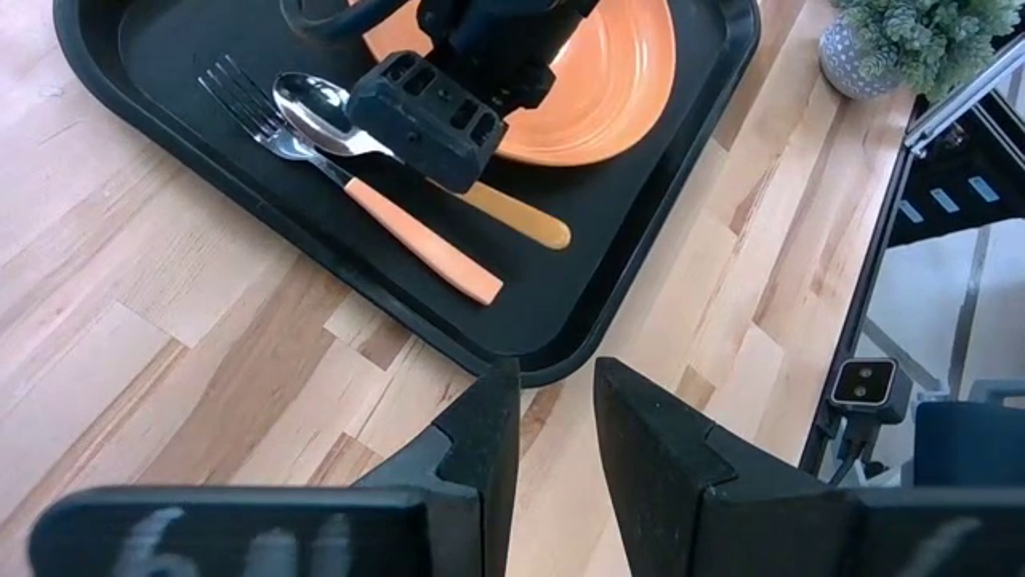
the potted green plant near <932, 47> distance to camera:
17 inches
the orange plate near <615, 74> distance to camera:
16 inches
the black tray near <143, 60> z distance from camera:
11 inches
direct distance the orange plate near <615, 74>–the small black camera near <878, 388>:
13 inches
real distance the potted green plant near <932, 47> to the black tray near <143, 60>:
23 inches
